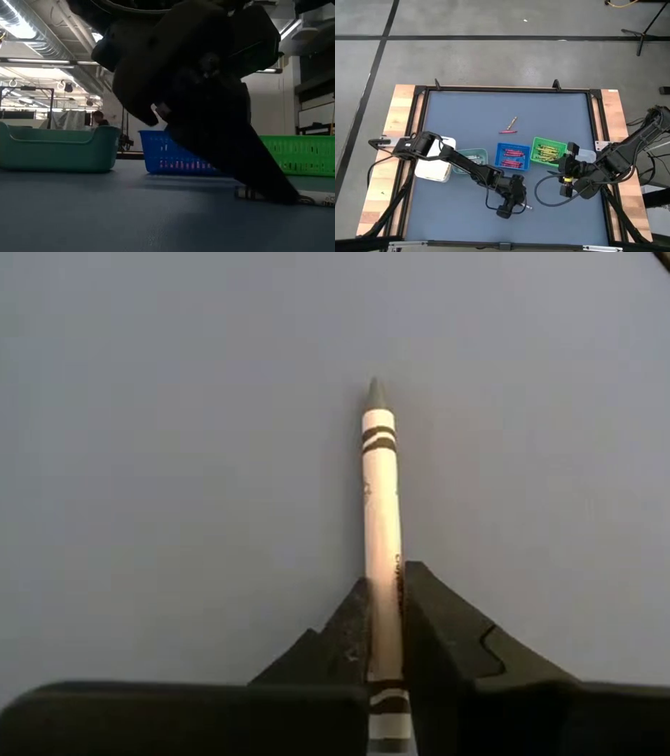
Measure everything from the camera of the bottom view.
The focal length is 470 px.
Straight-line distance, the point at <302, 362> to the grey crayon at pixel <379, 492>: 3.8 cm.
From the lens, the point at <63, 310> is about 10.9 cm away.
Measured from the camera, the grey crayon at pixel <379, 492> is 10.2 cm away.
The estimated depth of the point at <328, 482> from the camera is 10.4 cm.
